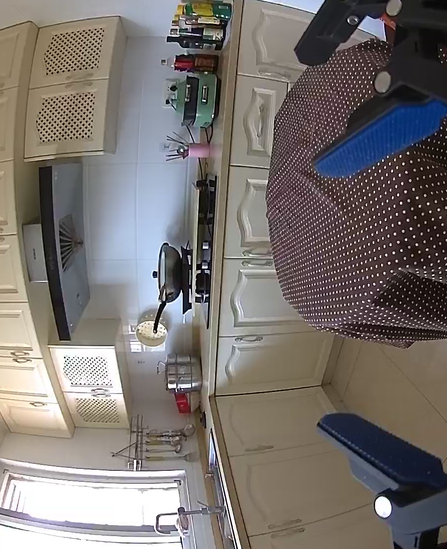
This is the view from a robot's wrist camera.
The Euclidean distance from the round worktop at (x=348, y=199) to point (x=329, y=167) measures forty centimetres.
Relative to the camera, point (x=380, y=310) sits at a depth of forty-four centimetres.
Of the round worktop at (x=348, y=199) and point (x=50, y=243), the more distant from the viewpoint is point (x=50, y=243).
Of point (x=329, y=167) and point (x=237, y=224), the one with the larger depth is point (x=237, y=224).
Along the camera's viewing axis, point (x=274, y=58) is one hundred six centimetres out.
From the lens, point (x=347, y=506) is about ninety-six centimetres away.
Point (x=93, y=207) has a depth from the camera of one hundred seventy-two centimetres.
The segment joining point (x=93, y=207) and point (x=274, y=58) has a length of one hundred thirty centimetres.
